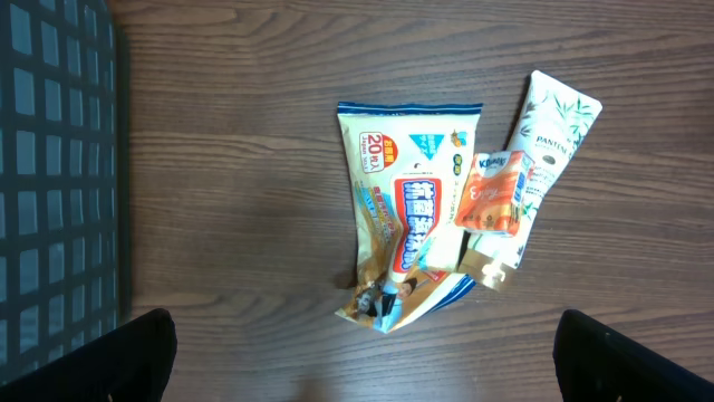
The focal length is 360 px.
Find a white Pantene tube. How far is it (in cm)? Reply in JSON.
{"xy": [559, 112], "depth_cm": 34.2}
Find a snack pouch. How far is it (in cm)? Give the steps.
Location: (407, 140)
Opposite edges: (408, 323), (410, 105)
Size in the image = √((410 − 408)² + (323 − 105)²) = 218 px
True size ≈ 19.8 cm
Depth = focal length × true size / size in the image = 360 × 19.8 / 218 = 32.7 cm
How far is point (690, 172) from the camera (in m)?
0.370
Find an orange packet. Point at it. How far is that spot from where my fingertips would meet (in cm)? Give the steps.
Where the fingertips would meet: pixel (354, 330), depth ≈ 9.5 cm
Orange packet: pixel (489, 212), depth ≈ 32.9 cm
Ahead = object depth − fingertip depth = 32.9 − 9.5 = 23.4 cm
Right of the fingertips ≈ 12.0 cm
Down from the fingertips ≈ -2.4 cm
Total distance = √(ahead² + right² + down²) = √(23.4² + 12.0² + (-2.4)²) = 26.4 cm
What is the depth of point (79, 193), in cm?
26.7
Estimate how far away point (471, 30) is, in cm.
35.9
